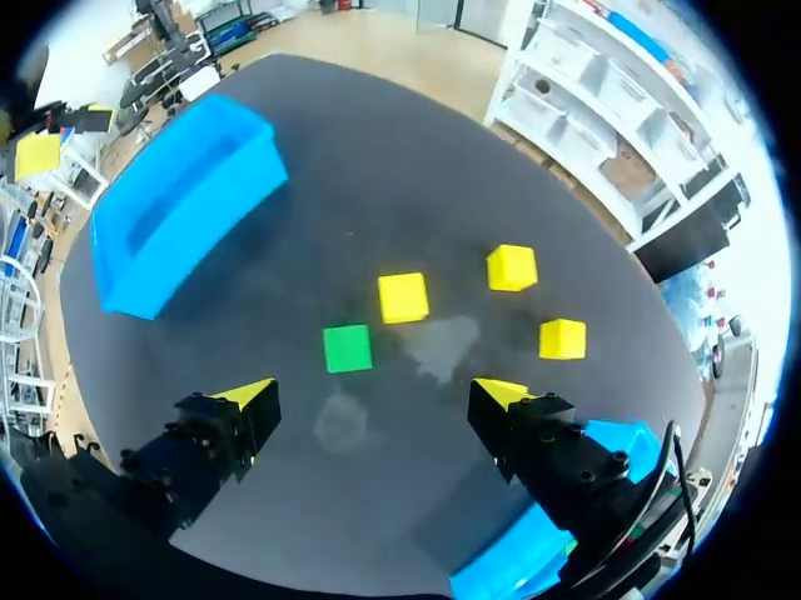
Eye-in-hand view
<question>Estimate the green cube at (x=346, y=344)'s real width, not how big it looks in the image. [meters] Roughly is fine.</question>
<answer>Around 0.03 meters across.</answer>
